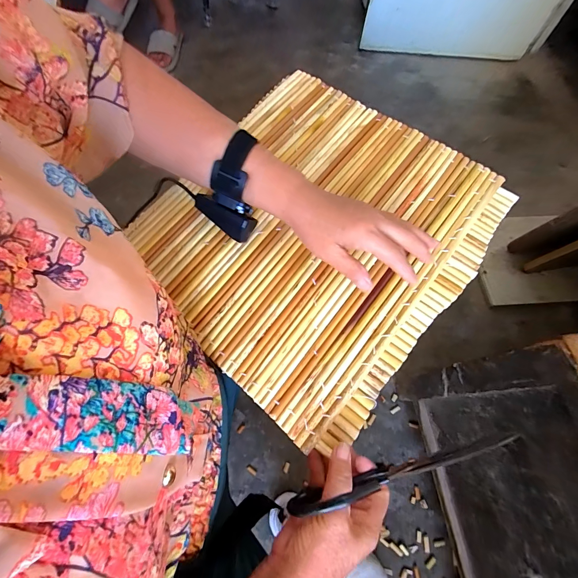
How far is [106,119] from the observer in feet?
0.891

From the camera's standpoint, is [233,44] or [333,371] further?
[233,44]

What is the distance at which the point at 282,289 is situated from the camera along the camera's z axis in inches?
14.35

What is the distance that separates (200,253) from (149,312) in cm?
19.8

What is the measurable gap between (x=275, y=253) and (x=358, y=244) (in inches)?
4.61

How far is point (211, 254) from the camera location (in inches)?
15.01

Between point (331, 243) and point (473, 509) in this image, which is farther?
point (473, 509)

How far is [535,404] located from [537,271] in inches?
28.63

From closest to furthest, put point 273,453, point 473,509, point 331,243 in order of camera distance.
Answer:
point 331,243
point 473,509
point 273,453

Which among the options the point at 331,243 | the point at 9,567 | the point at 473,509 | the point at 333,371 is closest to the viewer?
the point at 9,567

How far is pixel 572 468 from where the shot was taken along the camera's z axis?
1.143 feet

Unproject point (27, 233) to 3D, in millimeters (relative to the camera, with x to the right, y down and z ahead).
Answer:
(-133, -28, 157)

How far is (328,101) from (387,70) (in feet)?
4.200

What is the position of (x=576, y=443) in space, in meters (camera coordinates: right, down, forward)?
(0.318, 0.171, 0.343)

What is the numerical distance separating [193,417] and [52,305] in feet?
0.375

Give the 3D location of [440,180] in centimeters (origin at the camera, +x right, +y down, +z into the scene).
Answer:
(19.8, -14.1, 40.5)

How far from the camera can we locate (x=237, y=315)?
0.356m

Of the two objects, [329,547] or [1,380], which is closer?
[1,380]

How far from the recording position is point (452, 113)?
52.24 inches

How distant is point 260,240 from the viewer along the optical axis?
384mm

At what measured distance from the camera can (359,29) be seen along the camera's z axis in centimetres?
143.1

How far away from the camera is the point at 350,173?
1.384 ft

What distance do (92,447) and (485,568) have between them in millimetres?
707
